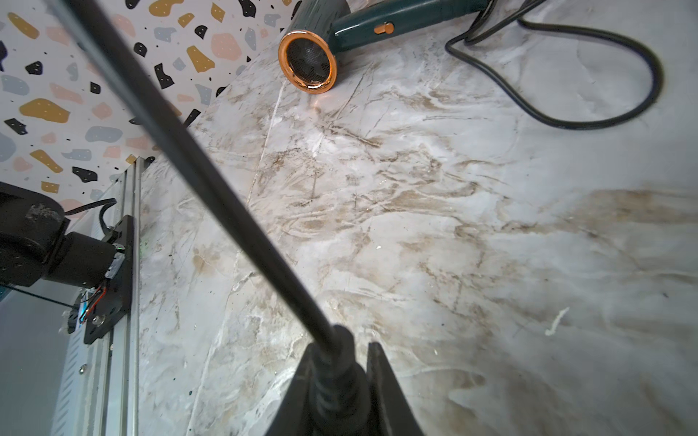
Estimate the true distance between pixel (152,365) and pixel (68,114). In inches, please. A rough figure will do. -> approx. 21 in
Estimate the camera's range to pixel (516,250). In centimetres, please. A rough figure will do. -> approx. 15 cm
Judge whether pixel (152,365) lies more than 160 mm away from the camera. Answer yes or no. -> yes
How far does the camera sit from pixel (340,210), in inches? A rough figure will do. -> approx. 9 in
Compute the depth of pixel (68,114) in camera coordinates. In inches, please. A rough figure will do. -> approx. 19 in
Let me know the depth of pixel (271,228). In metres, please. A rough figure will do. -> approx. 0.26 m
